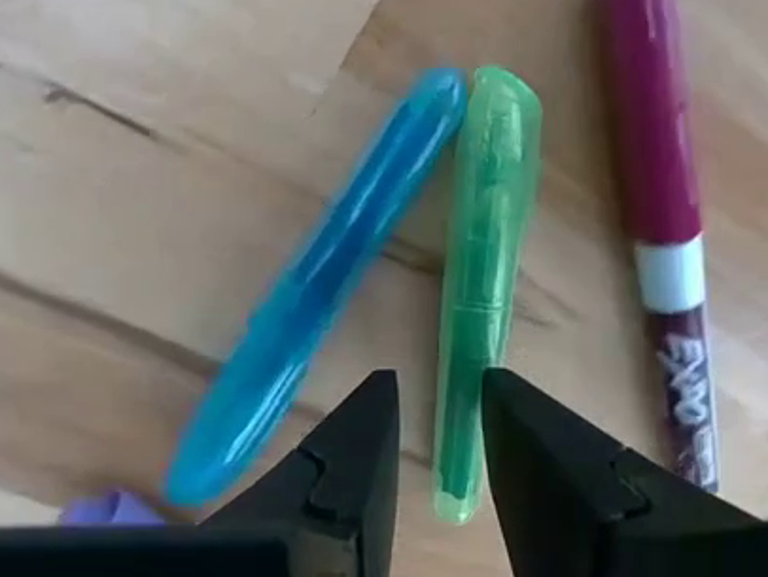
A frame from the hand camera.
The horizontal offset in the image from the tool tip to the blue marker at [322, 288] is 2.1 centimeters to the left.
